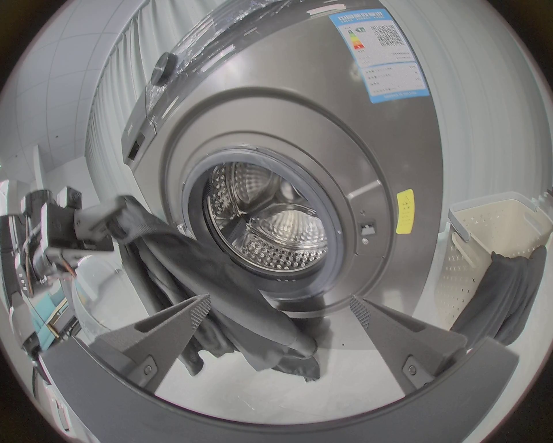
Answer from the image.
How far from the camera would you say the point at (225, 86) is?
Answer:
That's 138 mm.
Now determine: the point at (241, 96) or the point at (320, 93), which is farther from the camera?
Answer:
I'd go with the point at (241, 96).
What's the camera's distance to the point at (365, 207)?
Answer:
Its depth is about 164 mm.
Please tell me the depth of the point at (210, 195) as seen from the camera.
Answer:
Close to 344 mm.
